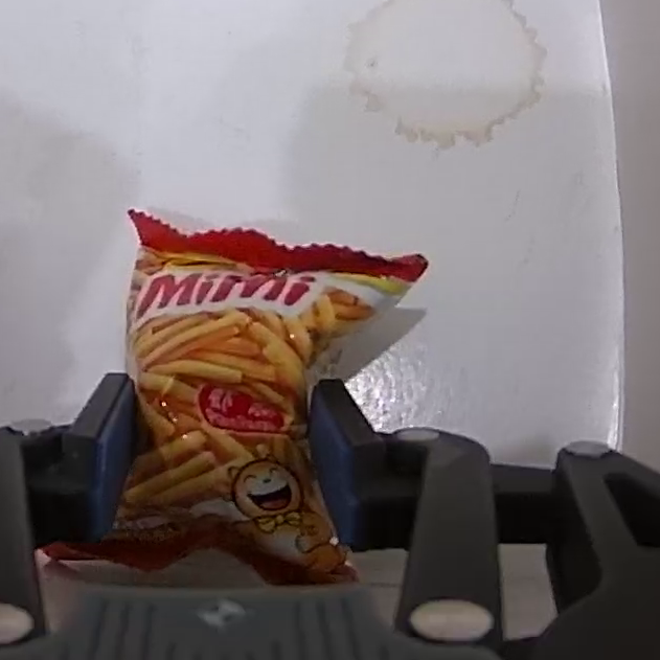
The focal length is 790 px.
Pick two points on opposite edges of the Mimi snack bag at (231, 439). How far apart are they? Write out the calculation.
True span: about 6.1 cm
Endpoints: (207, 546), (278, 241)
Apparent span = sqrt((278 - 207)^2 + (546 - 241)^2) = 313 px
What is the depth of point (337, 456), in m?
0.11
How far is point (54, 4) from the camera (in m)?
0.25
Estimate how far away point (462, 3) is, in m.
0.23
